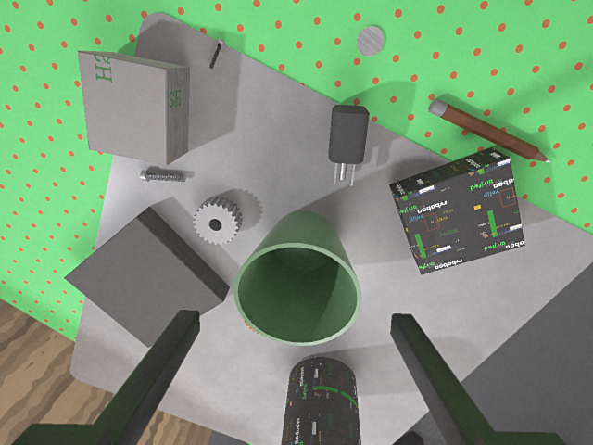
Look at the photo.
What's the distance to the charger at (347, 137) from the camera position, in cm? No need to be exact. Tell me briefly. -> Around 22 centimeters.
What depth would a depth sensor at the camera report for the cup at (298, 283), in cm? No need to be exact. Tell me briefly. -> Estimated at 29 centimeters.
I want to know how far the charger at (347, 137) is from the coin at (370, 41). (Unit: cm) No need to be exact. Tell me briefly. -> Around 7 centimeters, point to point.
I'm wondering how far pixel (148, 0) is from the box at (460, 210). (Unit: cm) No need to be exact. Tell me briefly. -> I get 26 centimeters.
In this picture, how far from the camera is the gear at (212, 225), in cm? No need to be exact. Tell me briefly. -> Somewhere near 28 centimeters.
So how far away from us is the bolt at (161, 176) in this picture, in cm? No need to be exact. Tell me briefly. -> I'd estimate 27 centimeters.
